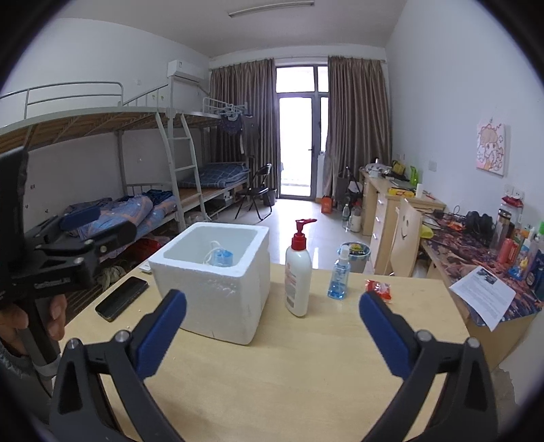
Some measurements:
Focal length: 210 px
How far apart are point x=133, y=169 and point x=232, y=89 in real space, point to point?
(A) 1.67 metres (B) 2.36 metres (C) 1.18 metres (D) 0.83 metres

B

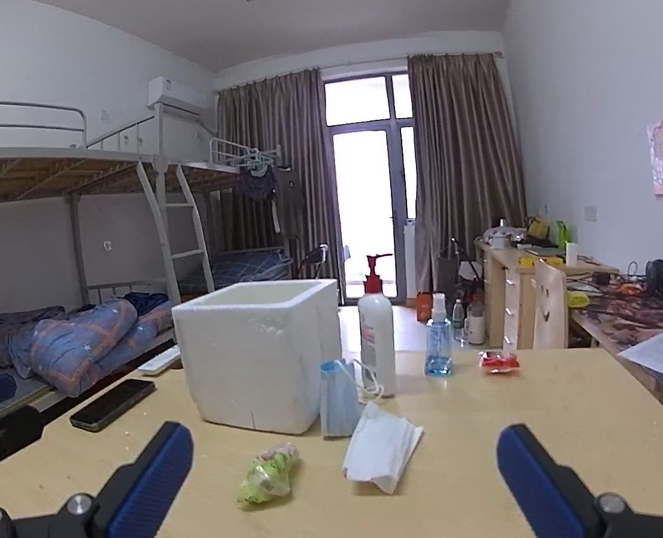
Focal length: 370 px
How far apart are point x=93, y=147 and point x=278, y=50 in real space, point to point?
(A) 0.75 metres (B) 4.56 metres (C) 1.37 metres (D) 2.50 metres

D

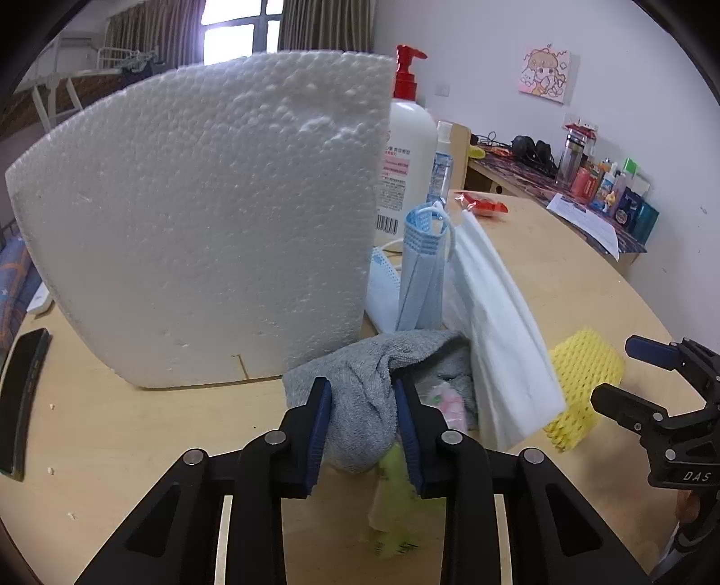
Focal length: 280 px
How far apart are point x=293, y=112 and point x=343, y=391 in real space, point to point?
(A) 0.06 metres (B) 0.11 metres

B

